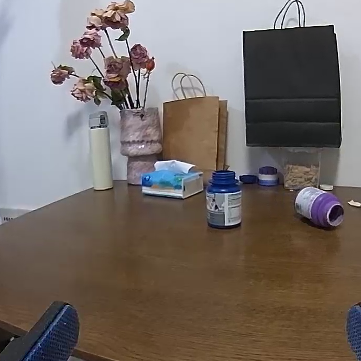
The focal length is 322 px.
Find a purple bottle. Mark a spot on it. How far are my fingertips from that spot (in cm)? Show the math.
Where the fingertips would meet: at (214, 296), depth ≈ 12.9 cm
Purple bottle: at (319, 208), depth ≈ 54.1 cm
Forward = object depth - fingertip depth = 54.1 - 12.9 = 41.2 cm
Right of the fingertips ≈ 18.6 cm
Down from the fingertips ≈ -3.6 cm
Distance = √(forward² + right² + down²) = √(41.2² + 18.6² + (-3.6)²) = 45.3 cm
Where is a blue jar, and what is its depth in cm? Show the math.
Location: (223, 199)
Edge pixels: (205, 199), (241, 199)
Apparent span = 241 - 205 = 36 px
True span ≈ 6.2 cm
Depth = focal length × true span / apparent span = 322 × 6.2 / 36 = 55.5 cm
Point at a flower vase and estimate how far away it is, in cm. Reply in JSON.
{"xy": [140, 145], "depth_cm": 93.6}
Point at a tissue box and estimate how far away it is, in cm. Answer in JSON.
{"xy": [172, 179], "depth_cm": 78.9}
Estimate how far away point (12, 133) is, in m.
1.22
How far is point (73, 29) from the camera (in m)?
1.01
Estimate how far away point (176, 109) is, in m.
0.94
